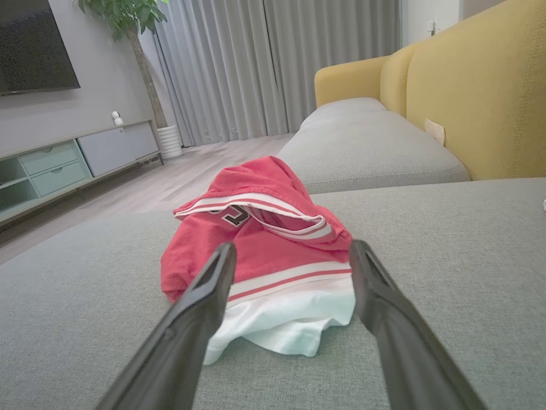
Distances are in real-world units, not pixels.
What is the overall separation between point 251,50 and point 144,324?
13.143ft

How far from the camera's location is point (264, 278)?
25.0 centimetres

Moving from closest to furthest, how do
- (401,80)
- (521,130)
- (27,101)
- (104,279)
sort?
(104,279), (521,130), (401,80), (27,101)

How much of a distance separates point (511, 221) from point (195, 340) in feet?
1.227

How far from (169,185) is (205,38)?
2.398 m

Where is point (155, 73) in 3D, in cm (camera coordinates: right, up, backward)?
(-152.1, 169.9, -383.3)

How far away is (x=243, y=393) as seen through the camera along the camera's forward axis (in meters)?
0.188

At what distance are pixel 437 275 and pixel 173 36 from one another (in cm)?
449.3

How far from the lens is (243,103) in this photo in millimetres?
3983

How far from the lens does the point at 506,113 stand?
1.742 ft

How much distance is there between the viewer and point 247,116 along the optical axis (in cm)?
403.3

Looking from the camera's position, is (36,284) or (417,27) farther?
(417,27)

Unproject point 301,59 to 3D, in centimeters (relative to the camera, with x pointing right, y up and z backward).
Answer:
(35.7, 181.3, -361.8)

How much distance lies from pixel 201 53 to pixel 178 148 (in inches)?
51.74

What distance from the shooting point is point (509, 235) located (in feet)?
0.906

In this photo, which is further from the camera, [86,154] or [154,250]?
[86,154]

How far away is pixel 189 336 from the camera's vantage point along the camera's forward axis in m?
0.068

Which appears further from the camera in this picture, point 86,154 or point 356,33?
point 356,33

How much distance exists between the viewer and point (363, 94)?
2718mm

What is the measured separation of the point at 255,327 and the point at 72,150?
260.0cm

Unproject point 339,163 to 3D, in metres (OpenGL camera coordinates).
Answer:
(0.176, 0.108, -0.739)

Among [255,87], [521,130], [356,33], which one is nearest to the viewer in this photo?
[521,130]

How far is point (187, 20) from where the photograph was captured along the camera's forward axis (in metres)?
3.736
